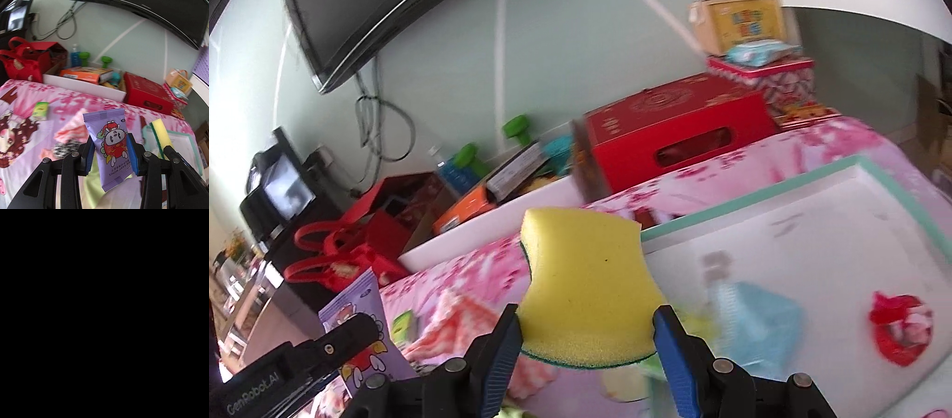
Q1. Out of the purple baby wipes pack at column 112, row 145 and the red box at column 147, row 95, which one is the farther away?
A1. red box

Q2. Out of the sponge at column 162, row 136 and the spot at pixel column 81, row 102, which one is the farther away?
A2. spot at pixel column 81, row 102

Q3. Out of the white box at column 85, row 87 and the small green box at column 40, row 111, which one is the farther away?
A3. white box

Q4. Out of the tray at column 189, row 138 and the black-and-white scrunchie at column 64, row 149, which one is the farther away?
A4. tray

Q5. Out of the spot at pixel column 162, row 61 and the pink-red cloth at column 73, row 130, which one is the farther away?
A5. spot at pixel column 162, row 61

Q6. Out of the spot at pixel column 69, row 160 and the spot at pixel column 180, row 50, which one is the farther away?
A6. spot at pixel column 180, row 50

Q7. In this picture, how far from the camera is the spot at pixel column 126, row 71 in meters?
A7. 0.688

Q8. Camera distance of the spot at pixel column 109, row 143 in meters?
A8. 0.108

